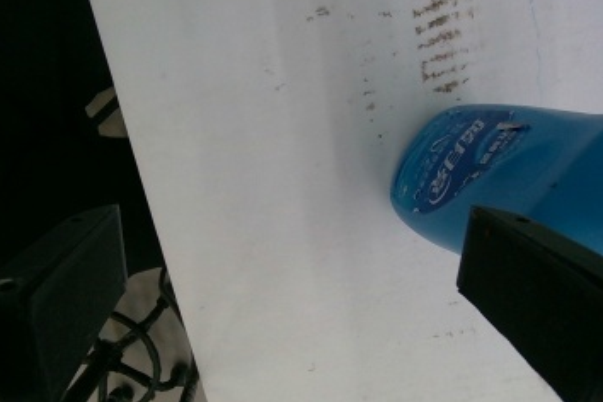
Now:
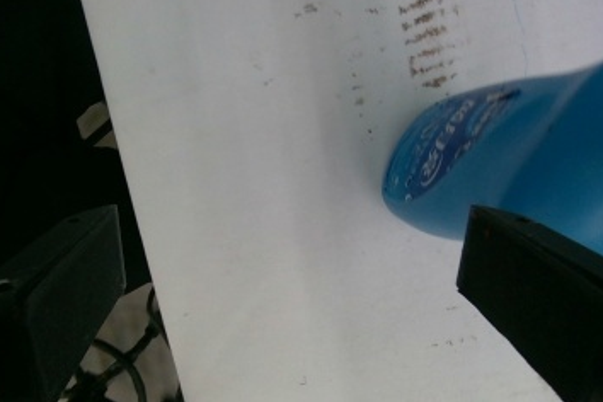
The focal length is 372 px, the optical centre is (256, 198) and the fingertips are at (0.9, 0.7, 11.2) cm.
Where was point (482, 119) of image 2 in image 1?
[491, 148]
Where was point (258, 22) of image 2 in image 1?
[269, 26]
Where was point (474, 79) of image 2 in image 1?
[486, 84]
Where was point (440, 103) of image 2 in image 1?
[451, 112]
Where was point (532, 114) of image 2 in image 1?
[541, 158]
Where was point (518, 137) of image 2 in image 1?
[525, 181]
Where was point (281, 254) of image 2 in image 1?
[293, 252]
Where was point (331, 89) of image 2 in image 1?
[342, 94]
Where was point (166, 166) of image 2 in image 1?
[179, 168]
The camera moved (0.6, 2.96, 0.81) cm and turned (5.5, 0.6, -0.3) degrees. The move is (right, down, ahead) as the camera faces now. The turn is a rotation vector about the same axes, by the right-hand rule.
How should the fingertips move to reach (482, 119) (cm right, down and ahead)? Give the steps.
Match in image 1: (491, 148)
Lens distortion: small
With the camera's turn undone = (491, 148) rotated by (-5.5, -0.6, 0.3) degrees = (484, 185)
Disparity in y = 185 - 119 = 66 px
Pixels from centre = 185 - 198 = -13 px
Depth = (focal length × move down - pixels from centre × move ahead) / disparity = (372 × 2.96 - (-13) × 0.81) / 66 = (1101.12 - (-10.53)) / 66 = 1111.65 / 66 = 16.8 cm
Right of the camera = (x - centre x) × depth / focal length = (482 - 256) × 16.8 / 372 = 10.2 cm
Down from the camera = (y - centre y) × depth / focal length = (119 - 198) × 16.8 / 372 = -3.6 cm
From the fingertips = (right, down, depth) - fingertips = (10.2, -3.6, 16.8) - (0.9, 0.7, 11.2) = (9.3, -4.3, 5.6) cm
Would closing now pinch that exact spot? no
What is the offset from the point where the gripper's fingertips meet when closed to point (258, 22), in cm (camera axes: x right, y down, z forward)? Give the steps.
Match in image 1: (269, 26)
Lens distortion: small
With the camera's turn undone = (269, 26) rotated by (-5.5, -0.6, 0.3) degrees = (265, 68)
Disparity in y = 68 - 22 = 46 px
Pixels from centre = 68 - 198 = -130 px
Depth = (focal length × move down - pixels from centre × move ahead) / disparity = (372 × 2.96 - (-130) × 0.81) / 46 = (1101.12 - (-105.3)) / 46 = 1206.42 / 46 = 26.2 cm
Right of the camera = (x - centre x) × depth / focal length = (258 - 256) × 26.2 / 372 = 0.1 cm
Down from the camera = (y - centre y) × depth / focal length = (22 - 198) × 26.2 / 372 = -12.4 cm
From the fingertips = (right, down, depth) - fingertips = (0.1, -12.4, 26.2) - (0.9, 0.7, 11.2) = (-0.8, -13.1, 15.0) cm
Would closing now pinch that exact spot? no
